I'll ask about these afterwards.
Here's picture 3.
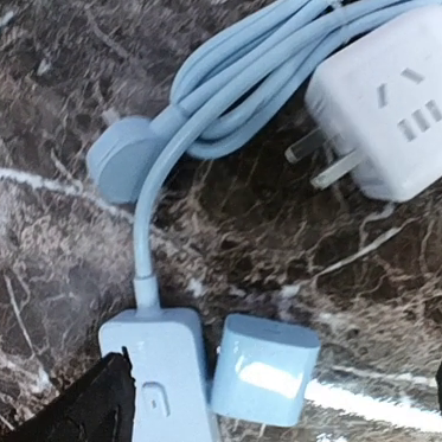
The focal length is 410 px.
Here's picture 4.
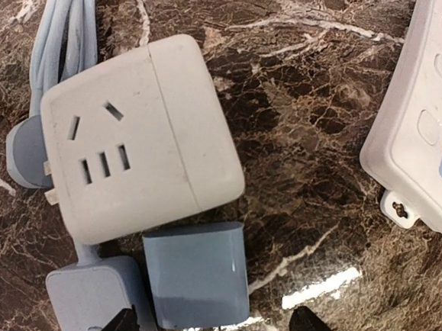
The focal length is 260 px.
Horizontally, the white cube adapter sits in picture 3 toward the right.
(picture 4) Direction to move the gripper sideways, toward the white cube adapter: left.
